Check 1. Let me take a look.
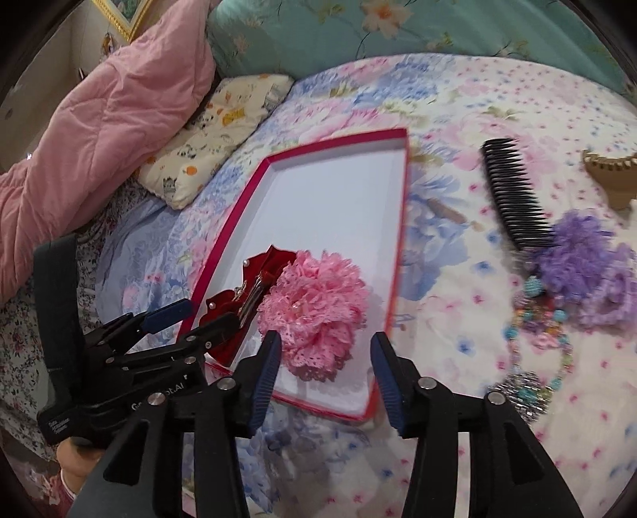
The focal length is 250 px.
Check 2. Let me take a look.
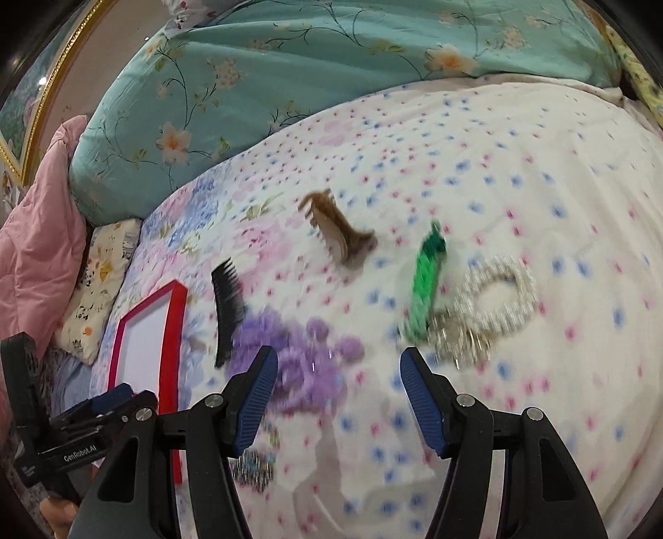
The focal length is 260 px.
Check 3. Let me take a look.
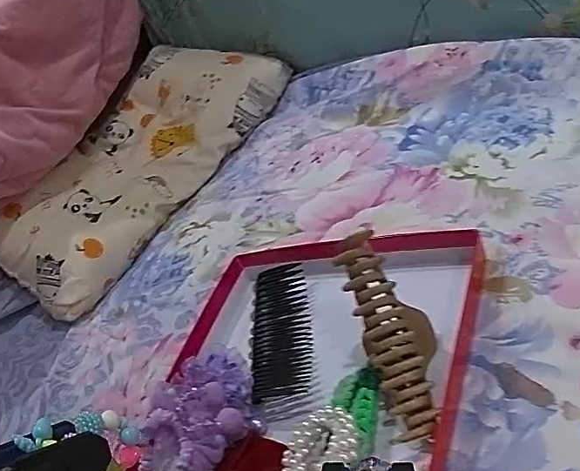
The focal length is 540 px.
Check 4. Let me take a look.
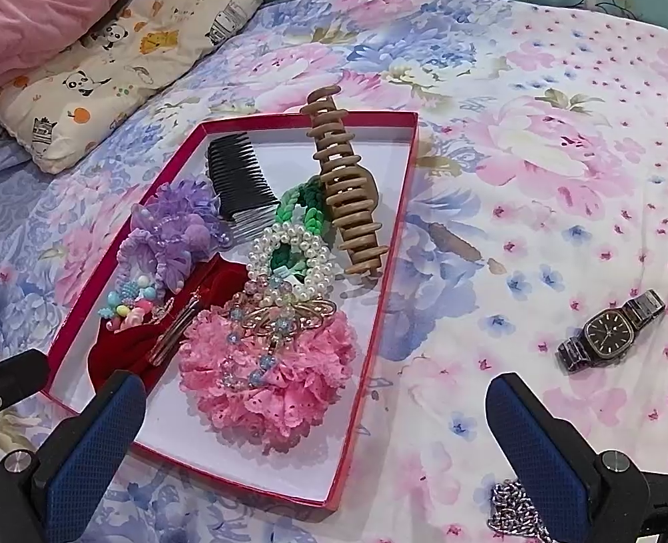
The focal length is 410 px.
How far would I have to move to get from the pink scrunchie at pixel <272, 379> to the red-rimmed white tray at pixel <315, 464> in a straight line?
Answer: 5.1 cm.
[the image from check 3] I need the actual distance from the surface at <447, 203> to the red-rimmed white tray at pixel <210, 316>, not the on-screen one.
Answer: 20.9 cm.
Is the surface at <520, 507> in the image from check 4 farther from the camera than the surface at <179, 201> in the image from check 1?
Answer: No.
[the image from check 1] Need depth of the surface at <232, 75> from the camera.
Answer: 52.7 cm.
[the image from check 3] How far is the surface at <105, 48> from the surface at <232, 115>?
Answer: 21.7 cm.
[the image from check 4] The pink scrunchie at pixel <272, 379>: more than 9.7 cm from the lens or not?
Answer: Yes.
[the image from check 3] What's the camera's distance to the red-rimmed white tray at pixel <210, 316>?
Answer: 42.3 cm.
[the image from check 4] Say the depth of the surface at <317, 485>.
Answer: 18.3 cm.
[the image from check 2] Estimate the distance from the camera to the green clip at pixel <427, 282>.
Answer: 16.1 cm.
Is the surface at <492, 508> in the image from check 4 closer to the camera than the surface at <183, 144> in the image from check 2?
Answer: Yes.
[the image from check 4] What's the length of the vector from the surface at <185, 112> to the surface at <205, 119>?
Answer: 4.5 cm.
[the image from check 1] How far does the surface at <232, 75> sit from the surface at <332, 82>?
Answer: 37.8 cm.
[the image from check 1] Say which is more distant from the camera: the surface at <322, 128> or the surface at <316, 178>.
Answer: The surface at <322, 128>.
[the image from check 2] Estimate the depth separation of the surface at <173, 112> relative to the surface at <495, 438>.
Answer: 28.2 cm.
